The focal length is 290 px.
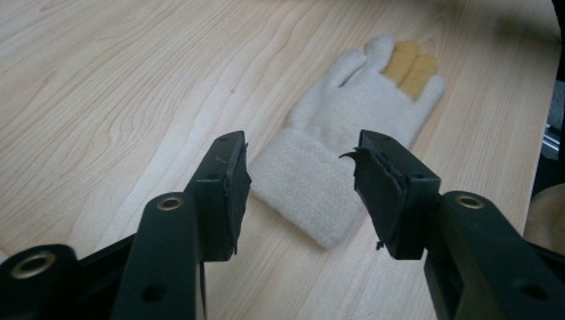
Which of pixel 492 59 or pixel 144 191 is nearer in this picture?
pixel 144 191

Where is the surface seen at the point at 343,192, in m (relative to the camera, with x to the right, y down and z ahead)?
(0.038, 0.021, 0.179)

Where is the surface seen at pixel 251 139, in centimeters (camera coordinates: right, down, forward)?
(-2.2, -1.5, 20.9)

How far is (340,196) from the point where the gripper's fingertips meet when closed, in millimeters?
72

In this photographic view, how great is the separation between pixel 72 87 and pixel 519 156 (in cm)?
35.2

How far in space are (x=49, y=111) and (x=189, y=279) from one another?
0.22 m

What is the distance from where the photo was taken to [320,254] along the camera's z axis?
17.8 cm

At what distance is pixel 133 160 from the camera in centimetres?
19.3

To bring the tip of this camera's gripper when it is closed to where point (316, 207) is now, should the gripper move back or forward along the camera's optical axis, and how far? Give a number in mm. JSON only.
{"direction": "forward", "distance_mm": 61}

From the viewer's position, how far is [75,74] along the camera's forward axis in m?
0.22

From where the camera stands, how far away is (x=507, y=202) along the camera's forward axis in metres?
0.21

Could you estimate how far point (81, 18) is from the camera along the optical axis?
24.7 cm

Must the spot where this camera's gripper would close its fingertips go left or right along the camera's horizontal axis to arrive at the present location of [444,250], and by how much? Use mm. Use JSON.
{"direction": "right", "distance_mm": 30}

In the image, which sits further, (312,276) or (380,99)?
(380,99)

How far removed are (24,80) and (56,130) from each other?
5.4cm

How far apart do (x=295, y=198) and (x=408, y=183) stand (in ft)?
0.34

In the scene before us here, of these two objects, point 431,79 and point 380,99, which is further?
point 431,79

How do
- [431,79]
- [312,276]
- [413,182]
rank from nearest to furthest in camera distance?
1. [413,182]
2. [312,276]
3. [431,79]

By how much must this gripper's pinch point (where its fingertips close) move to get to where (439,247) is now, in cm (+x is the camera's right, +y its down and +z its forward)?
(3.0, 1.6, -3.9)

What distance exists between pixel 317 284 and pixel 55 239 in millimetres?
155

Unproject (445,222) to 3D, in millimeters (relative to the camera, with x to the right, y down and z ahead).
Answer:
(40, 15, 69)

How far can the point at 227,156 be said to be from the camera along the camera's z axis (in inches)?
3.57

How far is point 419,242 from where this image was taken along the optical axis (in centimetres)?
8.1

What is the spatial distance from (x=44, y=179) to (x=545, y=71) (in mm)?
433

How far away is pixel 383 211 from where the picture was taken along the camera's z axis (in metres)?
0.09

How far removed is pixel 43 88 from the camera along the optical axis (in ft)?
0.69

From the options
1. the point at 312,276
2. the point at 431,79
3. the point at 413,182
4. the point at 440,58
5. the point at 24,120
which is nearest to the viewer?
the point at 413,182
